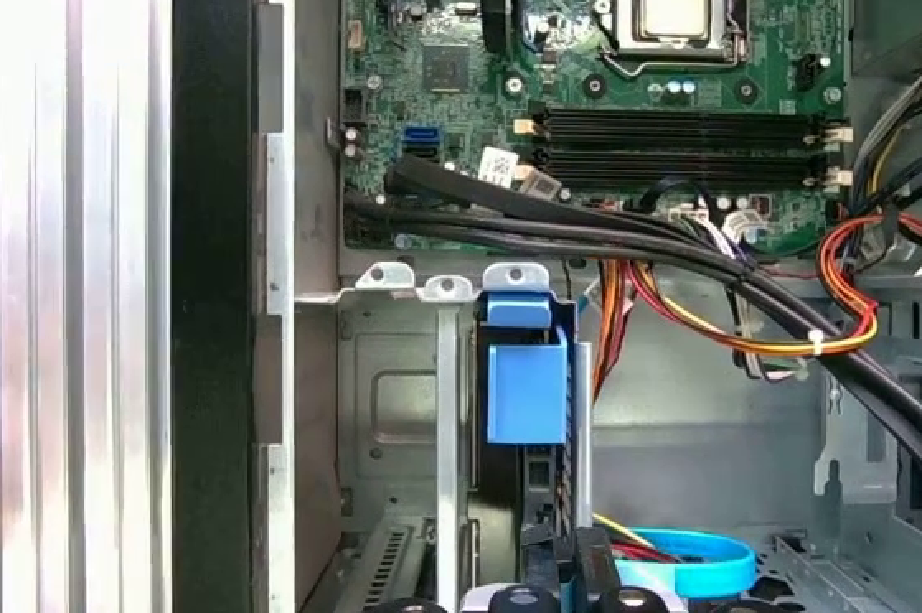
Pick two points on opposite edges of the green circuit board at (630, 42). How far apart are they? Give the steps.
Real span ≈ 24.3 cm
Edge pixels: (345, 42), (843, 42)
Span in pixels = 843 − 345 = 498 px
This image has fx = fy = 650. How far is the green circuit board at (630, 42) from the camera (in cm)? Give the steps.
Distance from the camera = focal length × real span / span in pixels = 650 × 24.3 / 498 = 31.7 cm
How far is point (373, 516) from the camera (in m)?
0.321
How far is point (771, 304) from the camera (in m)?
0.252
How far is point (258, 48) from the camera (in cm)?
15.5
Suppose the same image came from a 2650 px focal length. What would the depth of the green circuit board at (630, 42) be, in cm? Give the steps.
Distance from the camera = focal length × real span / span in pixels = 2650 × 24.3 / 498 = 129.3 cm
